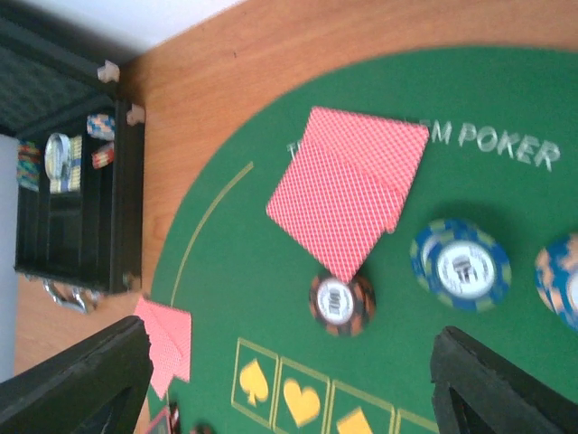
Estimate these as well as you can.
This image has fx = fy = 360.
Input: left or right to line up w/ the blue striped poker chip near (466, 268)?
1) left 2) right
Output: 2
